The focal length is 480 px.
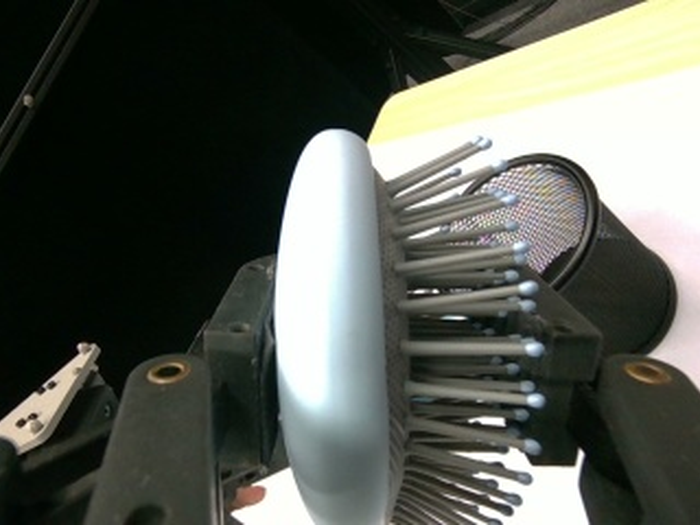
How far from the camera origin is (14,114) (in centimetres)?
92.4

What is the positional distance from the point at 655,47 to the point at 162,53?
1.041m

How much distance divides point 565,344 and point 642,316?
0.206m

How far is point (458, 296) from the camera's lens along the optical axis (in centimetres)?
8.3

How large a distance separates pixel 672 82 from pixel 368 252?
0.334m

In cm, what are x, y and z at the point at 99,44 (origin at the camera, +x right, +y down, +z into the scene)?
(-54.0, -46.9, 100.5)

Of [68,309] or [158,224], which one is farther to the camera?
[158,224]

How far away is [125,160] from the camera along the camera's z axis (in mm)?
1064

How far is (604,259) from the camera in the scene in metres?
0.214

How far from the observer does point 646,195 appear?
292 millimetres

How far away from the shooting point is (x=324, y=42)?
1382 mm

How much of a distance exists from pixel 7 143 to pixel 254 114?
567 mm

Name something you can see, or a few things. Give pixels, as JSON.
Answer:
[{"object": "bristles", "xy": [458, 329]}]

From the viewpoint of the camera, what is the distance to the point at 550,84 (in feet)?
1.395

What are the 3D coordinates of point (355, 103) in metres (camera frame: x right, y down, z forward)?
(0.016, -0.500, 1.496)

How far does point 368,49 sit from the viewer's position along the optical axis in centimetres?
149.0

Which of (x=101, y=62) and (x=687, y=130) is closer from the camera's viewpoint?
(x=687, y=130)
